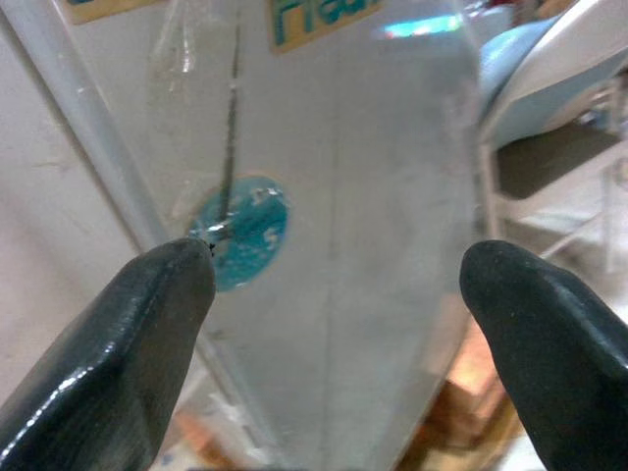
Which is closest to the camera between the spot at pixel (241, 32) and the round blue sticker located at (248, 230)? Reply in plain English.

It's the spot at pixel (241, 32).

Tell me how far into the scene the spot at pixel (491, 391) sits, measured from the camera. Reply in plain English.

It's about 29.1 inches away.

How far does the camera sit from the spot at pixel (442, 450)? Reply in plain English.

I'd estimate 31.2 inches.

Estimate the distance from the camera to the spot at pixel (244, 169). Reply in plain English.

It's roughly 9.3 inches from the lens.

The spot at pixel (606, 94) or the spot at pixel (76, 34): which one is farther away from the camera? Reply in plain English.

The spot at pixel (606, 94) is more distant.

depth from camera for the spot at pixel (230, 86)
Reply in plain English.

The camera is 8.5 inches from the spot at pixel (230, 86).

